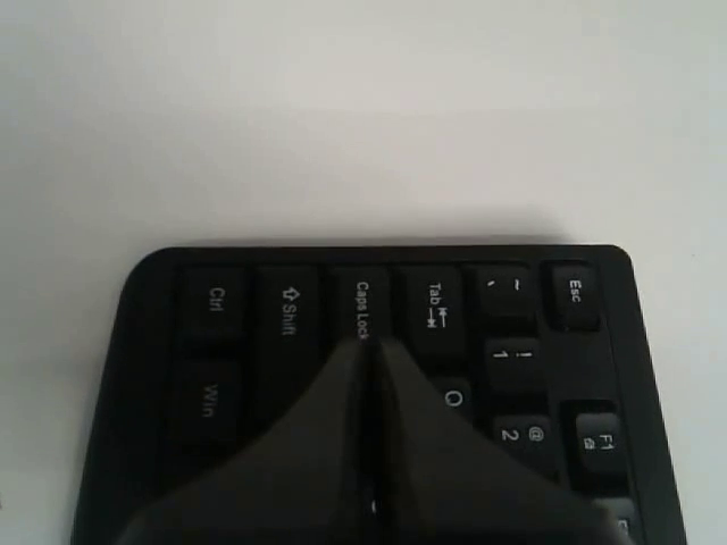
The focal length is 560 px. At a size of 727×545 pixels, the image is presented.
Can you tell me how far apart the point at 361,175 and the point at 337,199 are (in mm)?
12

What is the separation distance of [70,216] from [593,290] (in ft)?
0.491

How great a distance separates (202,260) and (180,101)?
63mm

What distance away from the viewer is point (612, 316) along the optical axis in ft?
0.498

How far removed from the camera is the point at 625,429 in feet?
0.460

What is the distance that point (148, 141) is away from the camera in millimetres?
176

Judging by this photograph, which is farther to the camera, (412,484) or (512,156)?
(512,156)

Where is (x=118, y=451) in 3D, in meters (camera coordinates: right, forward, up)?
(-0.057, 0.133, -0.048)

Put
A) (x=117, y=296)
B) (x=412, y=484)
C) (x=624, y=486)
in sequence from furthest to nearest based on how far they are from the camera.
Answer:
(x=117, y=296) > (x=624, y=486) > (x=412, y=484)

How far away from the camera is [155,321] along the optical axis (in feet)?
0.470

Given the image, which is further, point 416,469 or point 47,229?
point 47,229

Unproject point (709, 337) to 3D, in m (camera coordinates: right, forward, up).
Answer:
(0.106, 0.174, -0.027)

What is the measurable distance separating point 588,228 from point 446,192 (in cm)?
4.7

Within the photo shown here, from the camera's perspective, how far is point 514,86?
7.76 inches

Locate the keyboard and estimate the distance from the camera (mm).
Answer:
(226,305), 143 mm

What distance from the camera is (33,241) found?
0.162 meters

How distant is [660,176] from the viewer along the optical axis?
19.1cm

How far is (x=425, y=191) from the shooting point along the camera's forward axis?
18.0 cm
